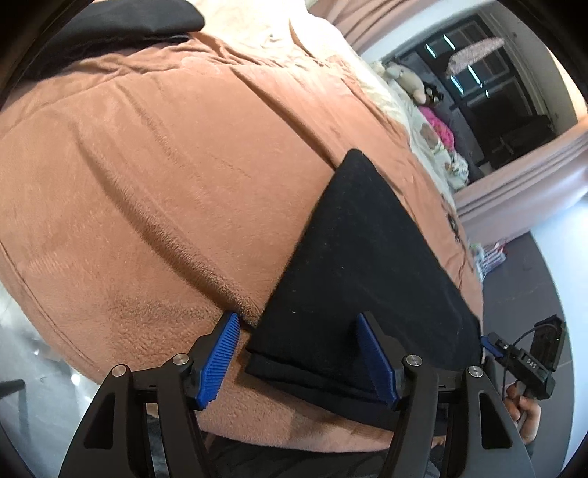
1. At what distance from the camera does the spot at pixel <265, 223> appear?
15.5 centimeters.
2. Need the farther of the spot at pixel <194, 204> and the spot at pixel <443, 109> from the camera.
The spot at pixel <443, 109>.
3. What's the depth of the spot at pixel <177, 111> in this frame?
13.8 centimeters.
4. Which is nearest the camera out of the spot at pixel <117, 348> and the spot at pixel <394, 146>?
The spot at pixel <117, 348>.
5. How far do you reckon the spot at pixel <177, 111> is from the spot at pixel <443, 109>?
199.8 centimeters.
